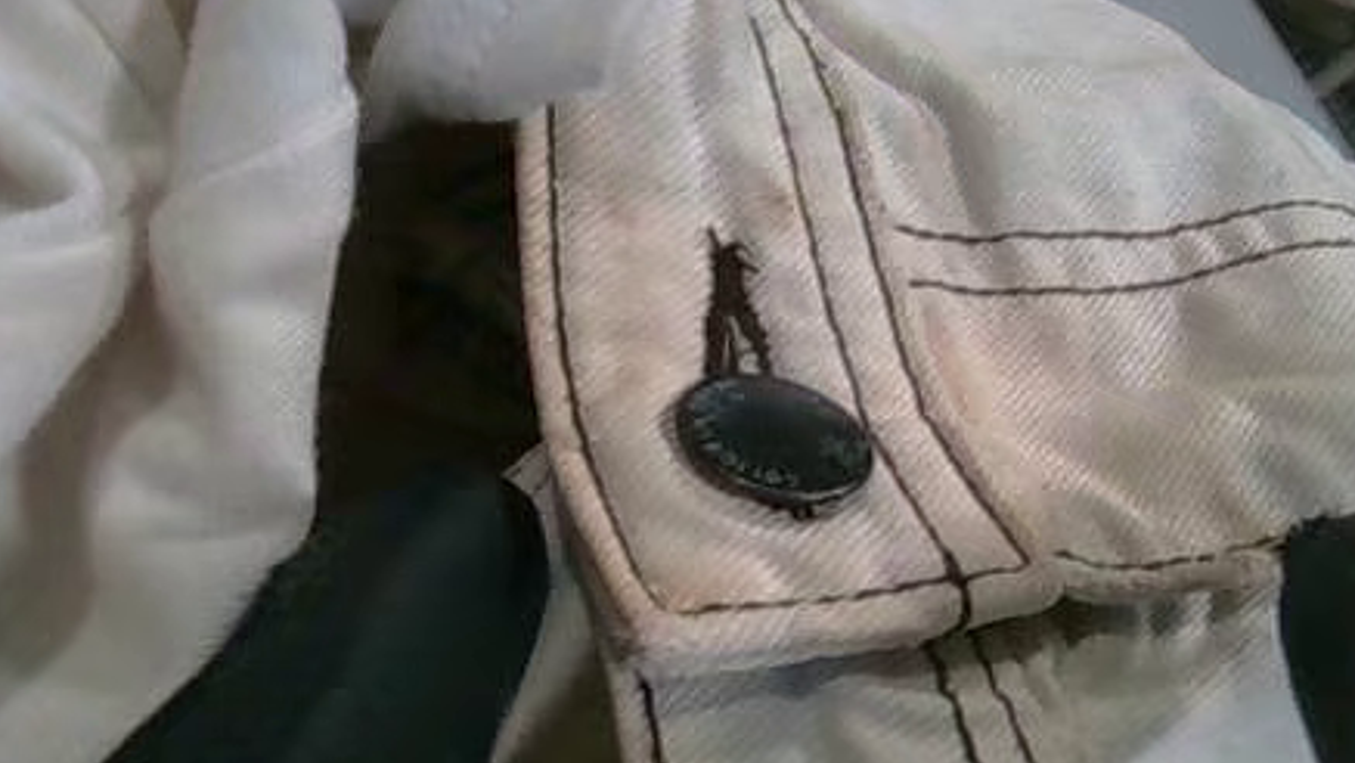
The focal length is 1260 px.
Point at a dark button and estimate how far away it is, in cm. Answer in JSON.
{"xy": [764, 438], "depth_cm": 10.1}
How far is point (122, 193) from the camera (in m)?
0.09
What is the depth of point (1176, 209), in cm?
14.9
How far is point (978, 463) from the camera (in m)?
0.11
